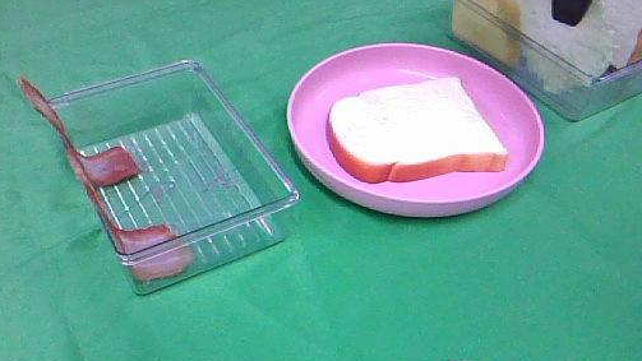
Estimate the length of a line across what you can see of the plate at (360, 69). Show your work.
Real size: about 20.7 cm
Edges: (289, 130), (543, 130)
Size in the image = 543 - 289 = 254 px
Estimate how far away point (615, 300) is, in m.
0.444
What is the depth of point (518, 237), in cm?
48.1
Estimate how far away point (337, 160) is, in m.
0.527
